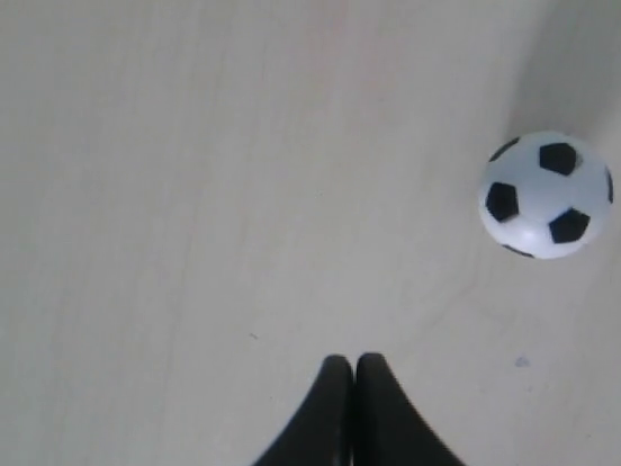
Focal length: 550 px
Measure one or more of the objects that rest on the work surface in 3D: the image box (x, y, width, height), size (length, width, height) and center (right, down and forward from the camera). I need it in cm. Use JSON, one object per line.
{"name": "black and white ball", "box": [479, 132, 135, 127], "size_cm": [3.2, 3.1, 3.6], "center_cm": [6.3, -1.3, 15.3]}

